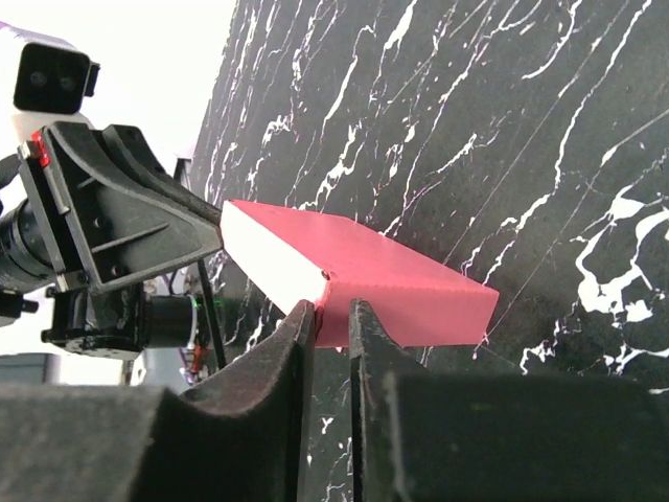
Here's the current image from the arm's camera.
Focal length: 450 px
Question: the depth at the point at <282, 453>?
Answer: about 2.7 in

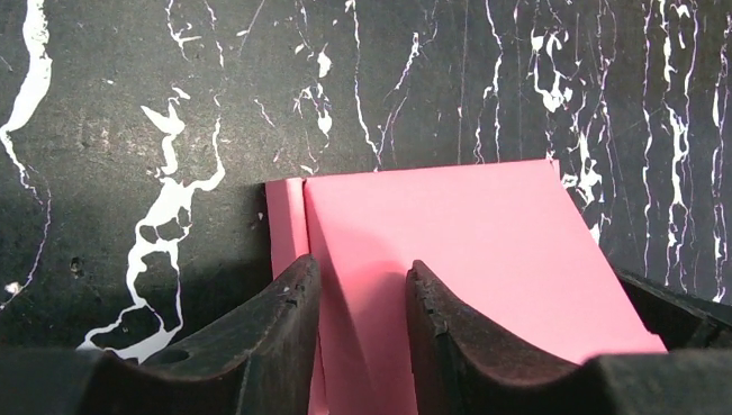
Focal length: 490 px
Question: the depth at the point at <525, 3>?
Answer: about 9.6 in

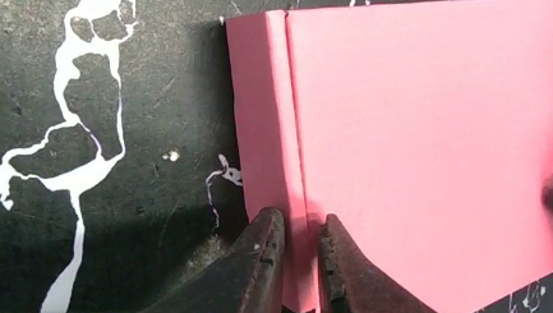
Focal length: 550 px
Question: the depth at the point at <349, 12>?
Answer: about 5.7 in

